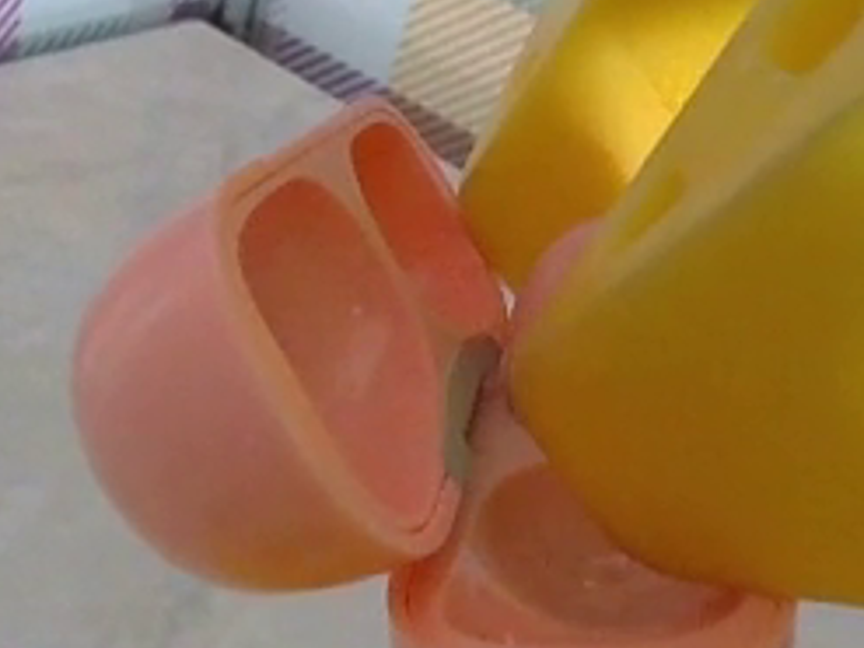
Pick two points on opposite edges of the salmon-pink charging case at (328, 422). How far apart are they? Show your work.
True span ≈ 2.0 cm
Opposite edges: (199, 205), (408, 557)
Span in pixels = sqrt((408 - 199)^2 + (557 - 205)^2) = 409 px
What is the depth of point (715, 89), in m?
0.067
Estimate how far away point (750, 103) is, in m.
0.062
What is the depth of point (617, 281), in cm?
6.3
